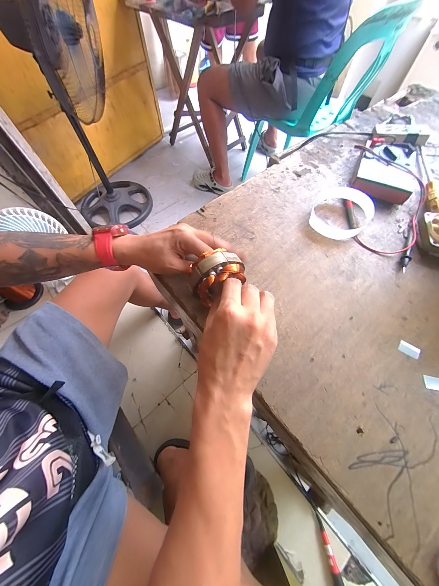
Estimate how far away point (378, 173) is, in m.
0.402
